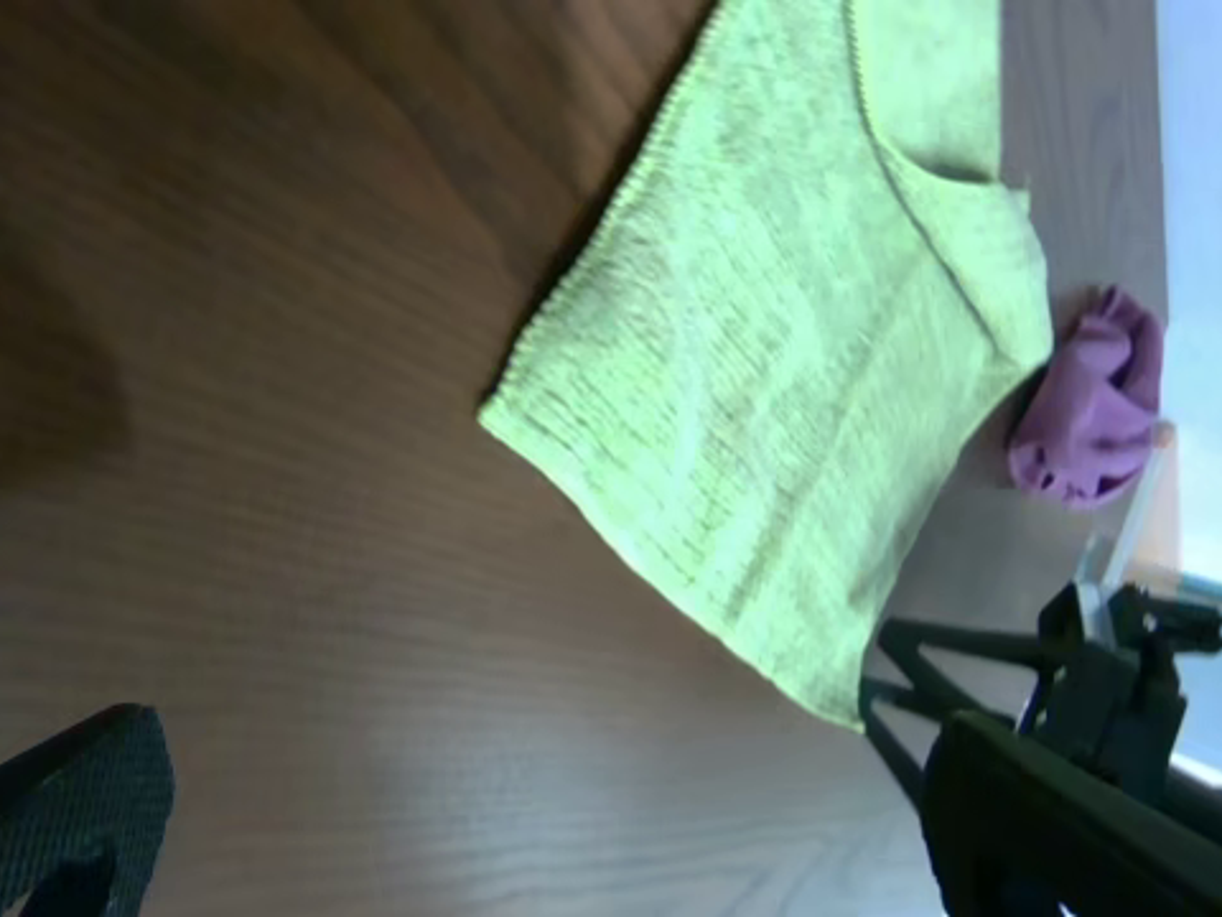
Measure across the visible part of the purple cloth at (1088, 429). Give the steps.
Real size: about 13.8 cm
Edge pixels: (1054, 497), (1148, 313)
Size in pixels = sqrt((1148 - 1054)^2 + (497 - 313)^2) = 207 px
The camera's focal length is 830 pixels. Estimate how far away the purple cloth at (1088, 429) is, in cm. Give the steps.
Distance from the camera = focal length * real size / size in pixels = 830 * 13.8 / 207 = 55.3 cm
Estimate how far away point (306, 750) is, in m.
0.17
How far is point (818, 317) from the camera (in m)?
0.28
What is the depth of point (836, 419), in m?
0.31
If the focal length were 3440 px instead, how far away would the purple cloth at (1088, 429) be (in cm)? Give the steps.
Distance from the camera = focal length * real size / size in pixels = 3440 * 13.8 / 207 = 229.3 cm
